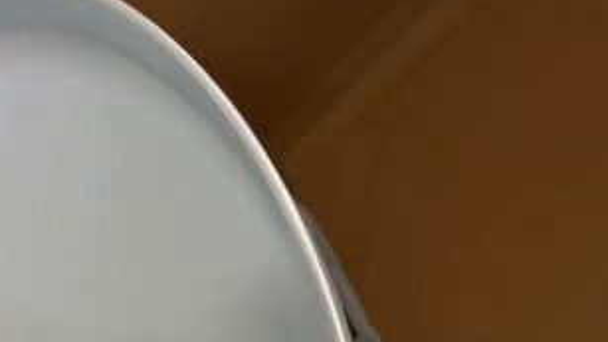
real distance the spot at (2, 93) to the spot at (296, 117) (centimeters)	51
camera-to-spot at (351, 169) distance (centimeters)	64
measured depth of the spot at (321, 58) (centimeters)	59
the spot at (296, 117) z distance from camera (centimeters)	65
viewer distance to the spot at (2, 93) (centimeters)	15
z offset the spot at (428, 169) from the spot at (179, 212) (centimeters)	45
